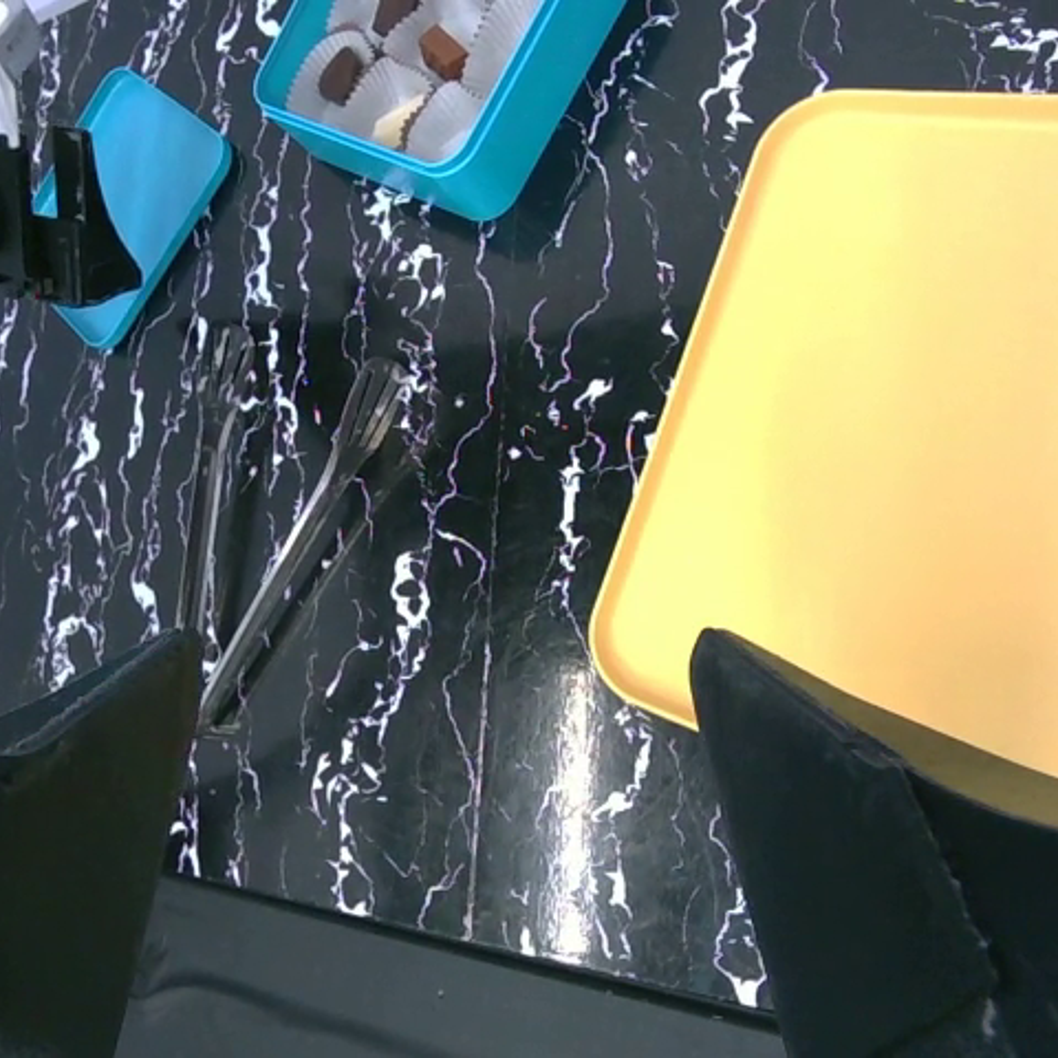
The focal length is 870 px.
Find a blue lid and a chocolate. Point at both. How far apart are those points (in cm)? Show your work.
Blue lid: pixel (164, 164), depth ≈ 66.3 cm
Chocolate: pixel (344, 67), depth ≈ 55.6 cm
Gap in the image plane ≈ 15.4 cm
Depth gap = 66.3 - 55.6 = 10.7 cm
Distance = √(gap in the image plane² + depth gap²) = √(15.4² + 10.7²) = 18.8 cm
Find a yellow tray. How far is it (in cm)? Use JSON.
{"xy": [898, 479], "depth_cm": 37.5}
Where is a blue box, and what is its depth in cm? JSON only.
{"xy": [477, 186], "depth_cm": 47.5}
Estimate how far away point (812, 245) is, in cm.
40.9
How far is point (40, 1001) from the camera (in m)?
0.092
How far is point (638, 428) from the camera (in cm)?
44.2
